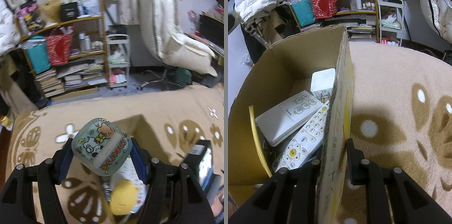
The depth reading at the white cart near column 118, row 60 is nine hundred fifteen millimetres.
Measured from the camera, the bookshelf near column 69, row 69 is eight hundred eighty-six millimetres away.
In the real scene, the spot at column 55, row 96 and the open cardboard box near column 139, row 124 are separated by nine hundred ninety-eight millimetres, point to point.
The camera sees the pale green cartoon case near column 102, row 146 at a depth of ninety-seven millimetres.
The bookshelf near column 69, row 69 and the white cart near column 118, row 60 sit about four hundred seventy-five millimetres from each other.
